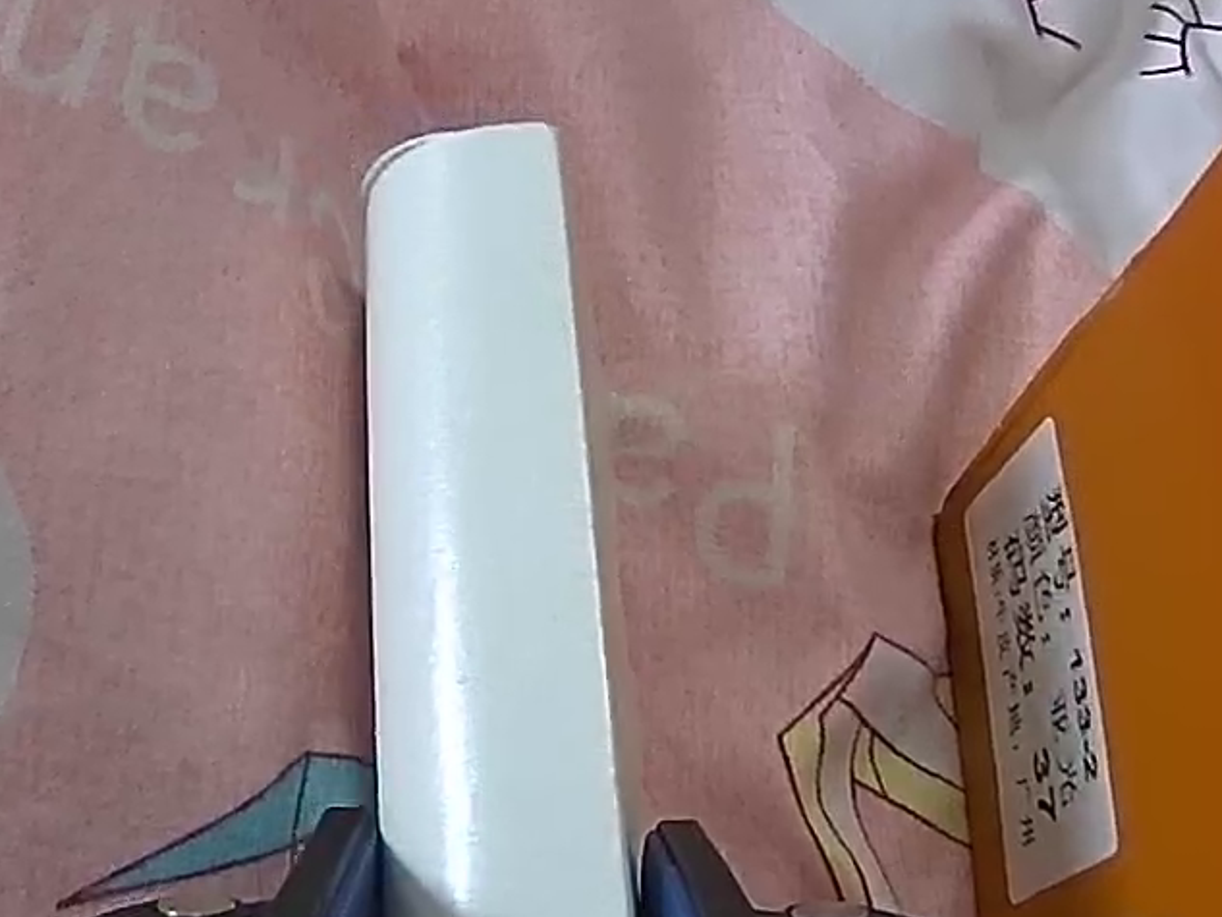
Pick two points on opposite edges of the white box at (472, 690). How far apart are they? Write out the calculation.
Actual size ≈ 2.5 cm
Edges: (376, 697), (613, 682)
Size in the image = sqrt((613 - 376)^2 + (697 - 682)^2) = 237 px
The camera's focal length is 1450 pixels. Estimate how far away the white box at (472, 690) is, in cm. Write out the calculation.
Depth = focal length * actual size / size in the image = 1450 * 2.5 / 237 = 15.3 cm
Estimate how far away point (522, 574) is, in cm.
15.3
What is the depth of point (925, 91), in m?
0.279
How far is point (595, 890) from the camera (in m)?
0.139
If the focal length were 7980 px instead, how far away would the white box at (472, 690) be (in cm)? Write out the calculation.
Depth = focal length * actual size / size in the image = 7980 * 2.5 / 237 = 84.2 cm
